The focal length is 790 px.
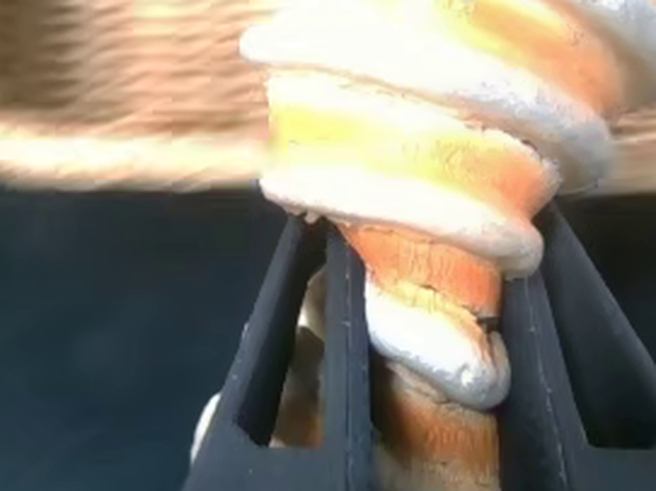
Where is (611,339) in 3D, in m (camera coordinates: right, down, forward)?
(0.033, 0.011, 0.089)

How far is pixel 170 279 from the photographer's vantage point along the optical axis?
225 millimetres

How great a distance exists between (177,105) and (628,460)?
0.169 m

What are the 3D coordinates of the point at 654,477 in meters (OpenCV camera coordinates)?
(0.031, 0.022, 0.073)

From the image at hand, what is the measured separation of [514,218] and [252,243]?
14.3 centimetres

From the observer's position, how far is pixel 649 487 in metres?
0.072

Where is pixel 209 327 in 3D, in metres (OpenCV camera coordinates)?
(-0.033, 0.023, 0.226)

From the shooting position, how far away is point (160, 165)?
15.8cm

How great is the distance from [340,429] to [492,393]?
20mm

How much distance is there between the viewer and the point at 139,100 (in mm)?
217

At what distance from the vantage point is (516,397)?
3.45 inches

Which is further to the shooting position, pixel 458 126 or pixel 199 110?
pixel 199 110

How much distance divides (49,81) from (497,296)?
0.164 metres

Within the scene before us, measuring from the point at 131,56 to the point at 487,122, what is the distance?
15.4 centimetres

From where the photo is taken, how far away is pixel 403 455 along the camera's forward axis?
0.093 m

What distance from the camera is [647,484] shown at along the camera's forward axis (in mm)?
72

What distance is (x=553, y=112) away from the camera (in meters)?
0.086

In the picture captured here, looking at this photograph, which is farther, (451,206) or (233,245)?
(233,245)

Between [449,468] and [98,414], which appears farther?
[98,414]

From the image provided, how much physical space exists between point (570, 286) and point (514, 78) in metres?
0.027

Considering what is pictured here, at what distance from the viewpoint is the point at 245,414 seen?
0.083 m
